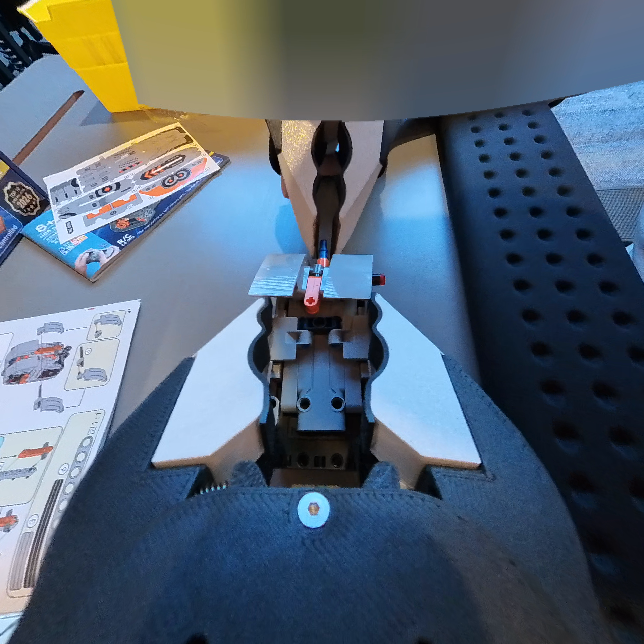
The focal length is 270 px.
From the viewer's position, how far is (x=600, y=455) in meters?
0.13

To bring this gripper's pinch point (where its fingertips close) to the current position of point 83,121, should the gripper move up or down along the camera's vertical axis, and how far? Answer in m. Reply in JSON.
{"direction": "up", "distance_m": 0.263}

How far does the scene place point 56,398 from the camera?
0.19 metres

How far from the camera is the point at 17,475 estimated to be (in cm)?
16.3

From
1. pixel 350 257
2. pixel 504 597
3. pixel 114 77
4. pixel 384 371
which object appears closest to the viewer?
pixel 504 597

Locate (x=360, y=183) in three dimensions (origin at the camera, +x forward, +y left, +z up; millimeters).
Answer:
(166, -24, 85)

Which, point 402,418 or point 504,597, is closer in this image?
point 504,597

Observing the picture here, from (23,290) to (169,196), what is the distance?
0.502 feet

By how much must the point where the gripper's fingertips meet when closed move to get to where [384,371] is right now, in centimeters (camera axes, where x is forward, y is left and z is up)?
(-6.7, -2.1, -3.0)

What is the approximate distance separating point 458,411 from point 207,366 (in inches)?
3.02

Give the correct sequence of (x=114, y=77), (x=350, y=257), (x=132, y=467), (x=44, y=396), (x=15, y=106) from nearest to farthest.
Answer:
(x=132, y=467), (x=350, y=257), (x=44, y=396), (x=114, y=77), (x=15, y=106)

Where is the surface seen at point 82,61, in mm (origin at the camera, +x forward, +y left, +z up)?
(321, 285, 309)

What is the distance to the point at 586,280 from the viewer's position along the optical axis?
16.6 centimetres

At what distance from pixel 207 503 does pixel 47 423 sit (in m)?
0.21

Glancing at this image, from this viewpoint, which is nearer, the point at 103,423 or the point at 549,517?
the point at 549,517

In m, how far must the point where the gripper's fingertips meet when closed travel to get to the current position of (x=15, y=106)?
0.64

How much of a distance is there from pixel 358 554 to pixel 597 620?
0.120ft

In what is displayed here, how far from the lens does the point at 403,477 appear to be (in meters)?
0.07

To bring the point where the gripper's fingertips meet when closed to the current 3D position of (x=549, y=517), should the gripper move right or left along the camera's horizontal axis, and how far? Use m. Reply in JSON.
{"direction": "right", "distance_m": 0.045}

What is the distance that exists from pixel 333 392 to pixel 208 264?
16.8cm

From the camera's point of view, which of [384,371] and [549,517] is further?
[384,371]

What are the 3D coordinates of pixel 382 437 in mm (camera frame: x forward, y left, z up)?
(69, -15, -30)

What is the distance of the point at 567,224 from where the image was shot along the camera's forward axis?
0.612ft

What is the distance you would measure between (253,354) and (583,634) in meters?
0.09

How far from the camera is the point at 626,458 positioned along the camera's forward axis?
0.12 m

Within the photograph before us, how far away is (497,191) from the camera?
0.21 m

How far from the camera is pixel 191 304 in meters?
0.22
